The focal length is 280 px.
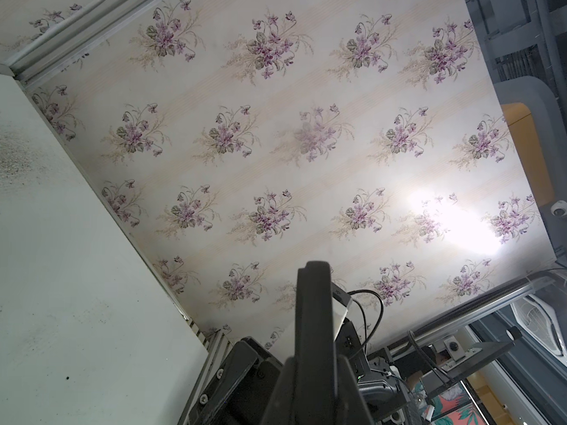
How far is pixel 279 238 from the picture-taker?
78.6 cm

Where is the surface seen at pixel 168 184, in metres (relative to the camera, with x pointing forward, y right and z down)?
(0.764, -0.286, -0.067)

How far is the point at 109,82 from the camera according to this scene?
2.317 ft

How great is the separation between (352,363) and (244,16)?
0.682 m

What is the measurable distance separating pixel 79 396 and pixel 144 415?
12.1cm

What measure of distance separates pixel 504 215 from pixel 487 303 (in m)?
0.240

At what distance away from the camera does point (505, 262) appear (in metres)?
0.748

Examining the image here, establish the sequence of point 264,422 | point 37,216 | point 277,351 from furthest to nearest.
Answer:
point 277,351 > point 37,216 > point 264,422

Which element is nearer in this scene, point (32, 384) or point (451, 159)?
point (32, 384)

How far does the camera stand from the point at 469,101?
665 mm

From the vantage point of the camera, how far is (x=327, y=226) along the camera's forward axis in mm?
770

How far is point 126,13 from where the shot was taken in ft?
2.148

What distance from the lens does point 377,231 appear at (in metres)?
0.763

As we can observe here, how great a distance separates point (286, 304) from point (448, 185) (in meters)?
0.546

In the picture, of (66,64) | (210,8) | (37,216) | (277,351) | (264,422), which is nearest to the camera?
(264,422)

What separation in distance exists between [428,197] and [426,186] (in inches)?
1.22

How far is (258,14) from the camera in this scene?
2.126 ft

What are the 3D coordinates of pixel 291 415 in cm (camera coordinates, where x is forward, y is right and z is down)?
(6.9, 0.2, 4.5)

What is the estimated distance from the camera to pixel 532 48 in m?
1.934

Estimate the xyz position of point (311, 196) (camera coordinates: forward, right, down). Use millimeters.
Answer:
(752, 76, -39)

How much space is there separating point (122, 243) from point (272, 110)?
44.5 cm

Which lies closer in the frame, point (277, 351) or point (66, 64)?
point (66, 64)

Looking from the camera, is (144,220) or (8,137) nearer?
(8,137)
